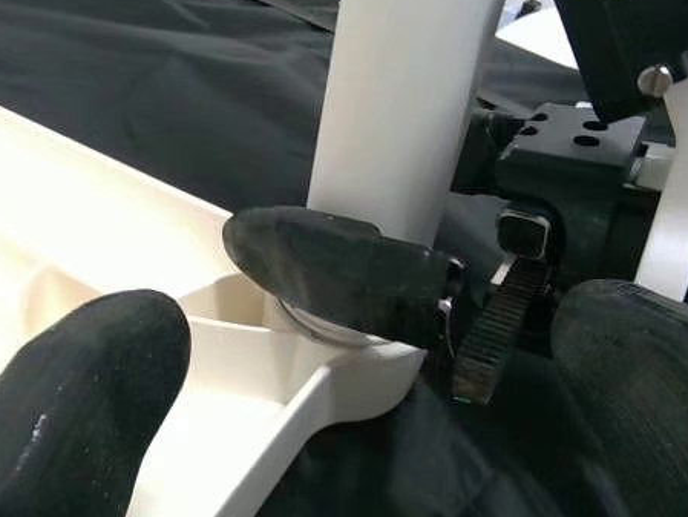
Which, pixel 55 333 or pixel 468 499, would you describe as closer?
pixel 55 333

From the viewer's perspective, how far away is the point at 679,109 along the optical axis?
12.6 centimetres

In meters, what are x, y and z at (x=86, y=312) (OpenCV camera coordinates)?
(-0.035, 0.007, 0.082)

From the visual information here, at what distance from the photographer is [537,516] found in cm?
18.0

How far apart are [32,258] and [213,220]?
62mm

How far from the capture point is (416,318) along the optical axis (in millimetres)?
134

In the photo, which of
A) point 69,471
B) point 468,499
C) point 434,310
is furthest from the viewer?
point 468,499

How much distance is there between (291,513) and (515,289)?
0.282 ft

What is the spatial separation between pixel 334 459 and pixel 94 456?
0.427 ft

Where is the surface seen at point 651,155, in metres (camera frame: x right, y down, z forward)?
(0.069, -0.023, 0.143)

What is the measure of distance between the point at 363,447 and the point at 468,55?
0.116 metres

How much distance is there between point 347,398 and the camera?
0.178m

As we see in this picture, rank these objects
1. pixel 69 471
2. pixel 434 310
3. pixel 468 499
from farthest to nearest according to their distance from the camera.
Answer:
pixel 468 499 > pixel 434 310 > pixel 69 471

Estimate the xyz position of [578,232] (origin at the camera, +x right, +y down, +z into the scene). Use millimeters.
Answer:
(55, -6, 149)

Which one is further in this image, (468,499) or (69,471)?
(468,499)

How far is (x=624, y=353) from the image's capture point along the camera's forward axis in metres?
0.081

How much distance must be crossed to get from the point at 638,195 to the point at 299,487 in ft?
0.383

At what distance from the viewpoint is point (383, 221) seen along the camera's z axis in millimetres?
157

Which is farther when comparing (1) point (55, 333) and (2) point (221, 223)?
(2) point (221, 223)

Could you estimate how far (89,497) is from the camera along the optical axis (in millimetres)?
63

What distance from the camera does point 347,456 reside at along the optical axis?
0.188 meters

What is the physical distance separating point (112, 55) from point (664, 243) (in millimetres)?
330

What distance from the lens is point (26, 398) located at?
0.063 m
